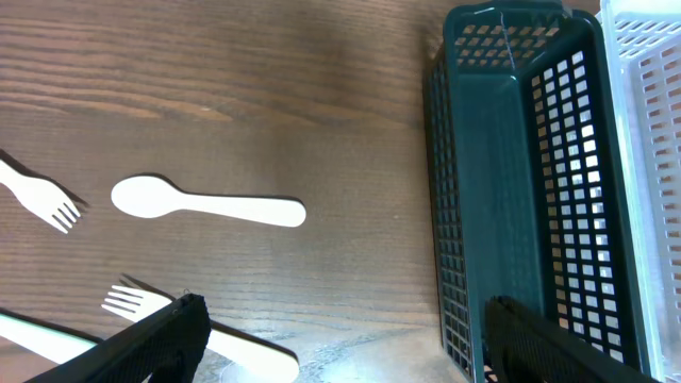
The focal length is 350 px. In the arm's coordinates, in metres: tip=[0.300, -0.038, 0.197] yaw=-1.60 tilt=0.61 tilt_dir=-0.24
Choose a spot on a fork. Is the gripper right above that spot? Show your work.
Fork: pixel (46, 201)
Going straight down, the gripper lands at: (306, 263)
Error right in the picture ≈ -0.210 m
Error up in the picture ≈ 0.048 m
Picture right, in the arm's axes = (cos(yaw), sin(yaw)) = (cos(-1.60), sin(-1.60)) = (-0.029, -1.000)
Picture up, in the arm's axes = (-sin(yaw), cos(yaw)) = (1.000, -0.029)
Move = error right × picture right + error up × picture up = -0.210 × (-0.029, -1.000) + 0.048 × (1.000, -0.029) = (0.054, 0.209) m
Goal = tip + move = (0.300, -0.038) + (0.054, 0.209) = (0.354, 0.171) m
Distance to move = √(0.054² + 0.209²) = 0.216 m
Lined up (within 0.02 m)? 0.216 ≥ 0.02, so no
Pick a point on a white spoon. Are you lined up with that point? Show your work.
White spoon: pixel (145, 197)
Going straight down, the gripper lands at: (306, 263)
Error right in the picture ≈ -0.136 m
Error up in the picture ≈ 0.054 m
Picture right, in the arm's axes = (cos(yaw), sin(yaw)) = (cos(-1.60), sin(-1.60)) = (-0.029, -1.000)
Picture up, in the arm's axes = (-sin(yaw), cos(yaw)) = (1.000, -0.029)
Move = error right × picture right + error up × picture up = -0.136 × (-0.029, -1.000) + 0.054 × (1.000, -0.029) = (0.058, 0.134) m
Goal = tip + move = (0.300, -0.038) + (0.058, 0.134) = (0.358, 0.096) m
Distance to move = √(0.058² + 0.134²) = 0.146 m
Lined up (within 0.02 m)? 0.146 ≥ 0.02, so no
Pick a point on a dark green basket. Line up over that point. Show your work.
Dark green basket: pixel (530, 219)
Going straight down, the gripper lands at: (306, 263)
Error right in the picture ≈ 0.211 m
Error up in the picture ≈ 0.042 m
Picture right, in the arm's axes = (cos(yaw), sin(yaw)) = (cos(-1.60), sin(-1.60)) = (-0.029, -1.000)
Picture up, in the arm's axes = (-sin(yaw), cos(yaw)) = (1.000, -0.029)
Move = error right × picture right + error up × picture up = 0.211 × (-0.029, -1.000) + 0.042 × (1.000, -0.029) = (0.036, -0.212) m
Goal = tip + move = (0.300, -0.038) + (0.036, -0.212) = (0.336, -0.250) m
Distance to move = √(0.036² + (-0.212)²) = 0.215 m
Lined up to begin with (within 0.02 m)? 0.215 ≥ 0.02, so no
